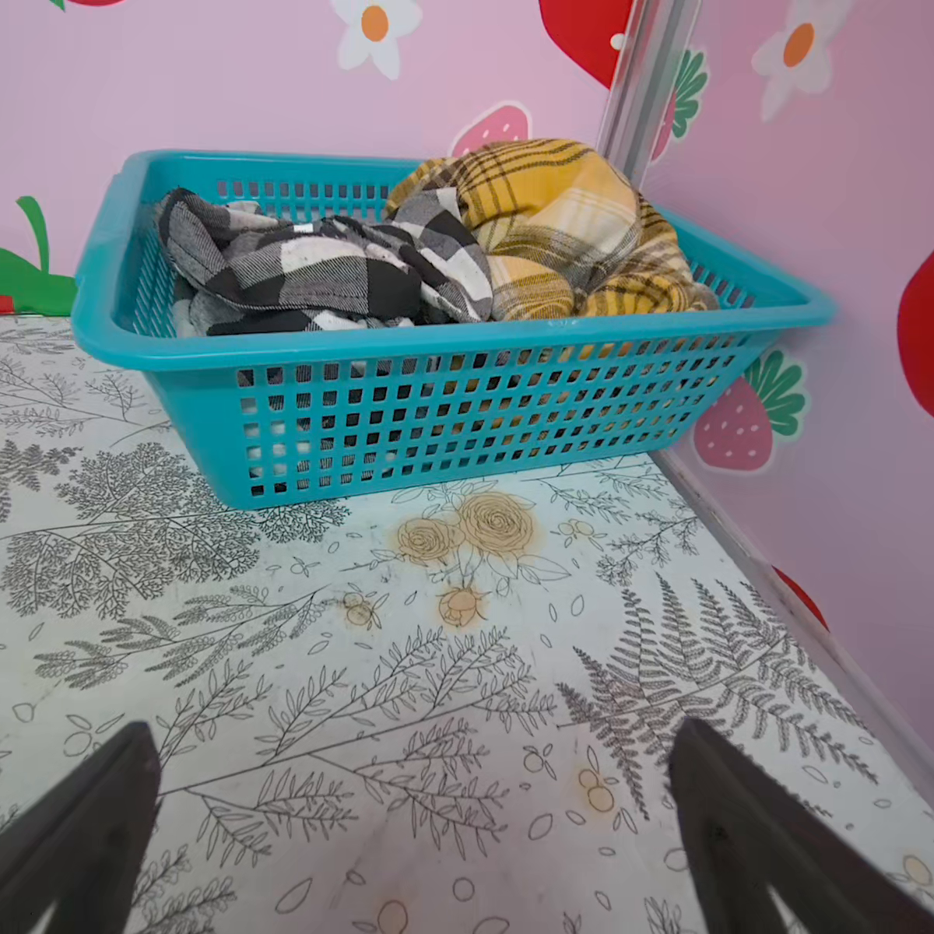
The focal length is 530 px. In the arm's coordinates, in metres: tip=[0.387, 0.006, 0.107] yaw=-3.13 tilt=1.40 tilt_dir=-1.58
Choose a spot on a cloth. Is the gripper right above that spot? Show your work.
Cloth: at (331, 274)
Where the gripper would land: (377, 927)
Gap right in the picture ≈ -0.035 m
Gap up in the picture ≈ 0.183 m
Picture right, in the arm's axes = (cos(yaw), sin(yaw)) = (cos(-3.13), sin(-3.13)) = (-1.000, -0.012)
Picture up, in the arm's axes = (-sin(yaw), cos(yaw)) = (0.012, -1.000)
Move = gap right × picture right + gap up × picture up = -0.035 × (-1.000, -0.012) + 0.183 × (0.012, -1.000) = (0.037, -0.183) m
New position = tip + move = (0.387, 0.006) + (0.037, -0.183) = (0.424, -0.177) m
Length of the move = √(0.037² + (-0.183)²) = 0.187 m
Lined up (within 0.02 m)? 0.187 ≥ 0.02, so no
